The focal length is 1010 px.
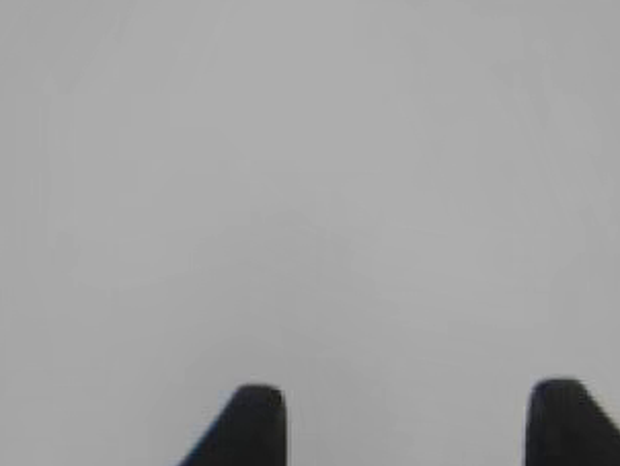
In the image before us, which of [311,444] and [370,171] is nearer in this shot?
[311,444]

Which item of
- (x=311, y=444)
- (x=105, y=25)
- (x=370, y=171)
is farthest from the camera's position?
(x=105, y=25)

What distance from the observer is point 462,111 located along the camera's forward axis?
52.9 centimetres

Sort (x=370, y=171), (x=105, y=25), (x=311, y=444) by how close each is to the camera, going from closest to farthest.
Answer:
(x=311, y=444) < (x=370, y=171) < (x=105, y=25)

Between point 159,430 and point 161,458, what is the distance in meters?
0.01

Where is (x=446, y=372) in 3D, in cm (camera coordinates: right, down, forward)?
(5.7, 5.8, 42.5)

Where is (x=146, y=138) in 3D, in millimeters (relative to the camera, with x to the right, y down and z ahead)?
(-87, -51, 543)

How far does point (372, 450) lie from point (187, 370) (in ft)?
0.29

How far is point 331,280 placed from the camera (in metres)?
0.46

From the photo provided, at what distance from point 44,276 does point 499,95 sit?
249mm

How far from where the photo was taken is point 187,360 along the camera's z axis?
1.461 feet

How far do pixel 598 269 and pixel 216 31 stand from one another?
27.4 centimetres

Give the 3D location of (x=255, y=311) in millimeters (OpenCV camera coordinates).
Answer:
(-24, 35, 458)

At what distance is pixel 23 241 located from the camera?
503 millimetres

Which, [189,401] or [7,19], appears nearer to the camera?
[189,401]

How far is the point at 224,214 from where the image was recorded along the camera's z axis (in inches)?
19.68

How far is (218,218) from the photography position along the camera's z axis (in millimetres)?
498

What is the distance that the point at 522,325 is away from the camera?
0.43 metres

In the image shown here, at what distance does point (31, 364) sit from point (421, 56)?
0.866 feet

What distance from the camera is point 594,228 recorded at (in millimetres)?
466

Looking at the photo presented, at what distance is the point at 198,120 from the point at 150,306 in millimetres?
125

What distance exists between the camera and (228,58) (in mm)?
581
